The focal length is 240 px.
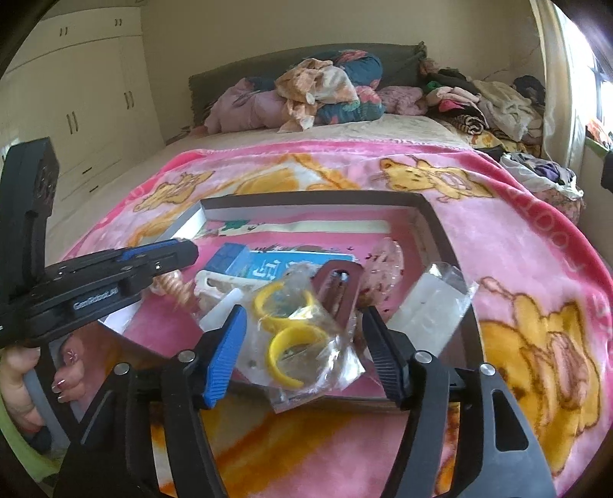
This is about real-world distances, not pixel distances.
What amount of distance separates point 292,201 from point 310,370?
0.745 feet

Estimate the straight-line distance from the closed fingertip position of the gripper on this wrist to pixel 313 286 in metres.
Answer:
0.032

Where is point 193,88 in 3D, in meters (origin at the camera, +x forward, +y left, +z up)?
(1.728, 1.098, 1.616)

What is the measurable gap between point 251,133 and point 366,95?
60.5 centimetres

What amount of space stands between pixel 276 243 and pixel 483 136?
149.1 centimetres

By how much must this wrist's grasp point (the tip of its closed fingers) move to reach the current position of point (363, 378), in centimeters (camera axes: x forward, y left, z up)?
(0.6, -3.8, -4.7)

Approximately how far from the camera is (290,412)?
125mm

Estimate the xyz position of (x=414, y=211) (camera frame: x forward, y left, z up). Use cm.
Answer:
(26.0, -13.3, 4.8)

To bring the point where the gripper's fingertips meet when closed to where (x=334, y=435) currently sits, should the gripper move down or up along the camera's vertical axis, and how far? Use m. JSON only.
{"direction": "down", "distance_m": 0.075}

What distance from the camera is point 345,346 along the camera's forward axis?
0.374ft

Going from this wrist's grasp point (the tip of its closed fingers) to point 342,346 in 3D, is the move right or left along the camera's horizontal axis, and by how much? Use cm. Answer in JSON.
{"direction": "right", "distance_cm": 1.8}

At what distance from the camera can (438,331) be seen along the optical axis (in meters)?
0.117

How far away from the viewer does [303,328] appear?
121mm

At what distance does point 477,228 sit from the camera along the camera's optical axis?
0.803ft

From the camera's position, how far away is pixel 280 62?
148.6 cm

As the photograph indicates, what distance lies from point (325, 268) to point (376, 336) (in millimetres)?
82

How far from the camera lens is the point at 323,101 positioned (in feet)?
3.154

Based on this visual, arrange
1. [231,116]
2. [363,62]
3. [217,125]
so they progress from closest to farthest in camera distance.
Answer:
[363,62] → [231,116] → [217,125]

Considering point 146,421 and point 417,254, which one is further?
point 417,254

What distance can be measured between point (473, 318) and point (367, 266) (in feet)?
0.291

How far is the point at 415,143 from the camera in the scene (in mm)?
576

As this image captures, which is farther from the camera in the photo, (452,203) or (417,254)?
(452,203)

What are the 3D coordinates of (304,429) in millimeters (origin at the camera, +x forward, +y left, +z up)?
(115, 0, -110)

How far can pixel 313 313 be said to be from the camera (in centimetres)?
12.9

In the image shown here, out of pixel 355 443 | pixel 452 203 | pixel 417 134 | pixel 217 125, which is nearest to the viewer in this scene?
pixel 355 443

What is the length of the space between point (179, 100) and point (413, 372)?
2.943 m

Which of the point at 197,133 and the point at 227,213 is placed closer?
the point at 227,213
